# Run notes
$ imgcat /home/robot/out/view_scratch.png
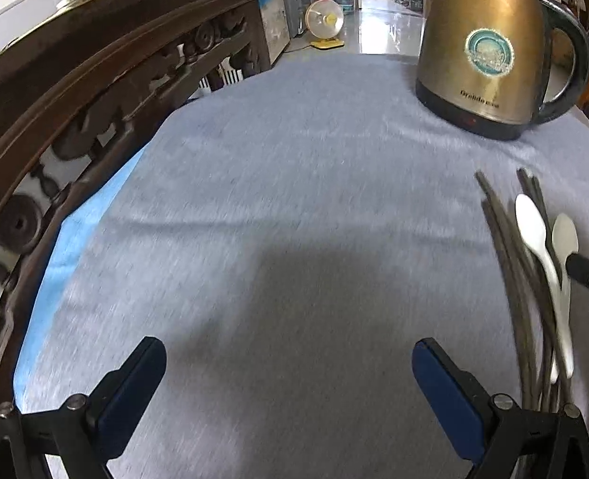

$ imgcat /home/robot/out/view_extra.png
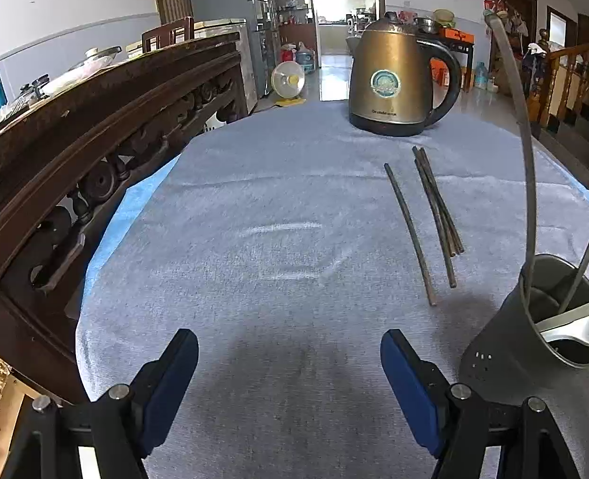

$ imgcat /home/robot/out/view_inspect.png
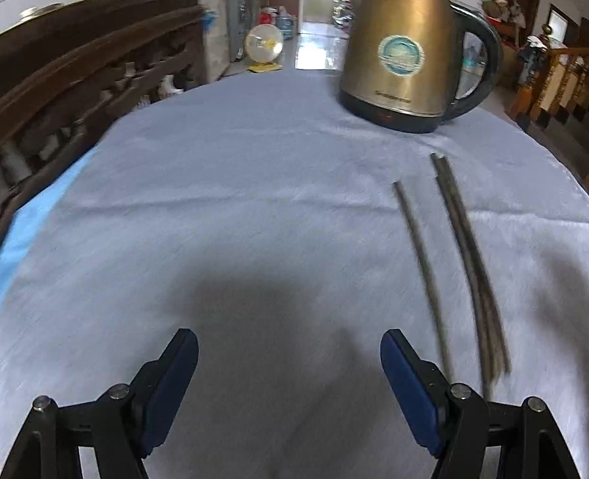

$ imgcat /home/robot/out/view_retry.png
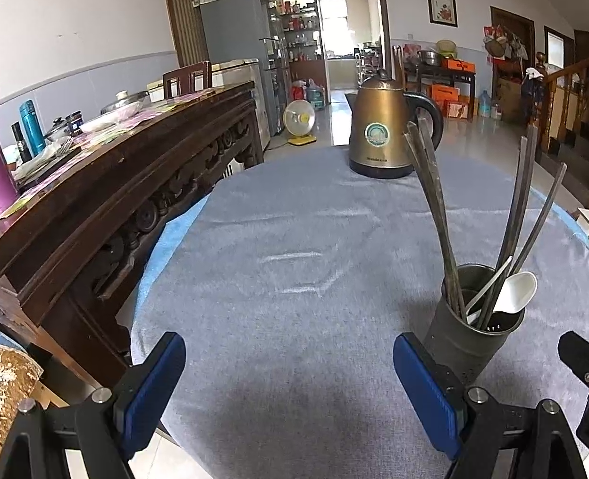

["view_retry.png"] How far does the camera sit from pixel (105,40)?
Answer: 1193 mm
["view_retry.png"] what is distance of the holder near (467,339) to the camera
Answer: 186 mm
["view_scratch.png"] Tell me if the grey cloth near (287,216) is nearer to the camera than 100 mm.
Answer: No
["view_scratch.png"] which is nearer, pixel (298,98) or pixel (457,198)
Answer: Pixel (457,198)
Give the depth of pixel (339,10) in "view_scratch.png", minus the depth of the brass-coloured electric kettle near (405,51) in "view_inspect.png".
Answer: 1484 mm
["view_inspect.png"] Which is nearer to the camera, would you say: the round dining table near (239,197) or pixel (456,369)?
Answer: Pixel (456,369)
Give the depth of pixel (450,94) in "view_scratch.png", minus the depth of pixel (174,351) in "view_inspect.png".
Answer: 158 mm
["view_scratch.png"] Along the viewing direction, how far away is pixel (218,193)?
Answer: 238 mm
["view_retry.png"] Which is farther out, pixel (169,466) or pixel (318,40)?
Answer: Pixel (318,40)
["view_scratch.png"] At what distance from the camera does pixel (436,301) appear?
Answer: 166 mm
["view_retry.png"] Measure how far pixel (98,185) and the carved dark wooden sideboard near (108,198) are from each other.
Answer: 32 mm
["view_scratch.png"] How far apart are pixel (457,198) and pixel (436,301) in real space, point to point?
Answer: 96 mm
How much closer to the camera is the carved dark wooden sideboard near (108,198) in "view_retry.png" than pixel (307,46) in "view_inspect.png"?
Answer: 2545 mm
